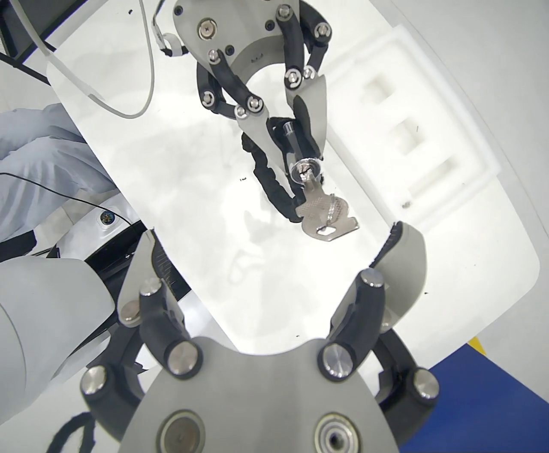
The real-world width of the white foam tray at pixel (403, 132) is close to 22.1 centimeters.
The photo places the white foam tray at pixel (403, 132) at a depth of 33.7 centimeters.
